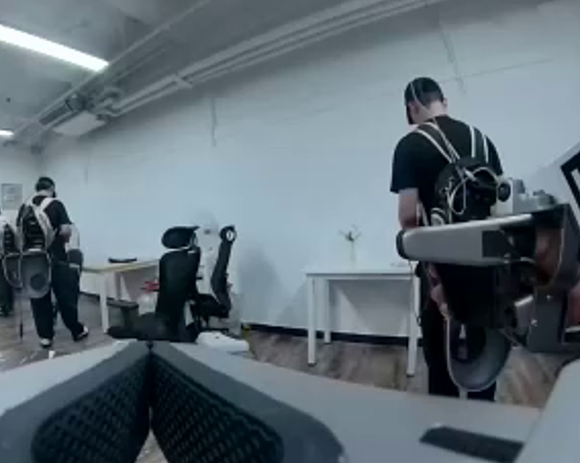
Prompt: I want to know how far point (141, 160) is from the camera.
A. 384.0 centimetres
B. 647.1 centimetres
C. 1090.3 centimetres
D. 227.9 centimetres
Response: A.

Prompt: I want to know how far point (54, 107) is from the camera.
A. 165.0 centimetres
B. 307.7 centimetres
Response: B.

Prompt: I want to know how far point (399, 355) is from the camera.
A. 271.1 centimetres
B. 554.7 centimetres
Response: A.

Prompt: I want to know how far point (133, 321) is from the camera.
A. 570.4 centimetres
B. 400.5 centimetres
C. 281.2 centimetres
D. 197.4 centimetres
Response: D.

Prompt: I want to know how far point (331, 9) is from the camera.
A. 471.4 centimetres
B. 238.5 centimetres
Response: B.

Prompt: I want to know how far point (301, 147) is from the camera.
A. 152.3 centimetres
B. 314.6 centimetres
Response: B.

